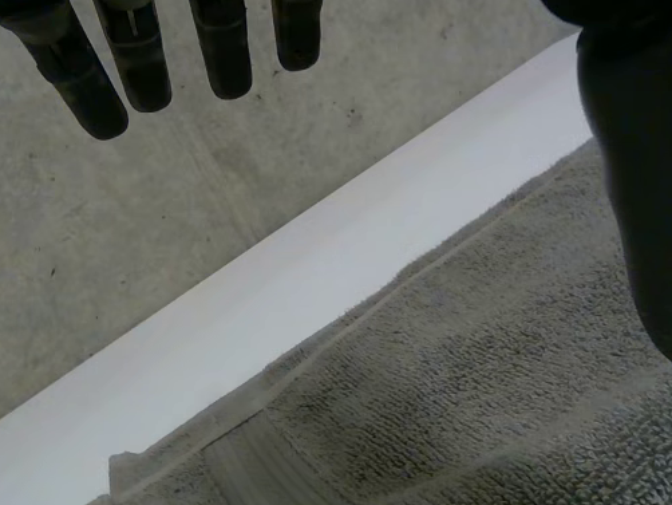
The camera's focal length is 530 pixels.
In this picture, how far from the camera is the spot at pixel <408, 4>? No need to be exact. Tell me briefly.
The spot at pixel <408, 4> sits about 29 inches away.
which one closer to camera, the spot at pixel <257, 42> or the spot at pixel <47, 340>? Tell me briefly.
The spot at pixel <47, 340> is closer to the camera.
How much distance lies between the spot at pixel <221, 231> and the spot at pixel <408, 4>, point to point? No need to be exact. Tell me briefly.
16 inches
